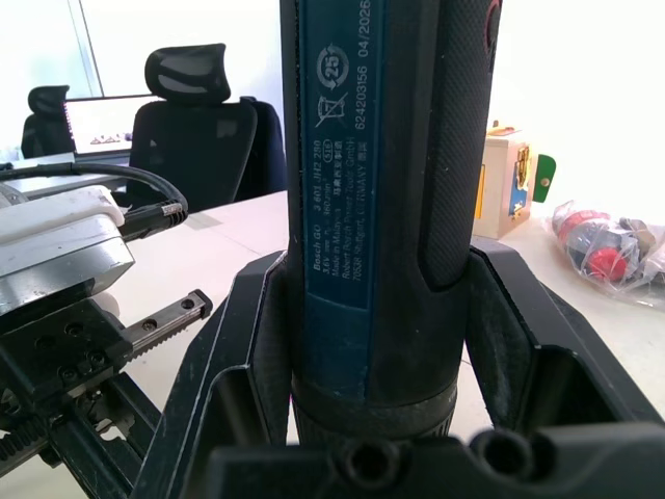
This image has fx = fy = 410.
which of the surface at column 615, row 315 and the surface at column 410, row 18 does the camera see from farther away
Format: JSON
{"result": "surface at column 615, row 315"}
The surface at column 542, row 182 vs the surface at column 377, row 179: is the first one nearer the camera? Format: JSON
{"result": false}
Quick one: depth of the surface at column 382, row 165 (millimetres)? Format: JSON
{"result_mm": 62}
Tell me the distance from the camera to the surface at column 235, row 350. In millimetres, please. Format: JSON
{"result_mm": 62}
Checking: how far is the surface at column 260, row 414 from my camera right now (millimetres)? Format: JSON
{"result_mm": 64}
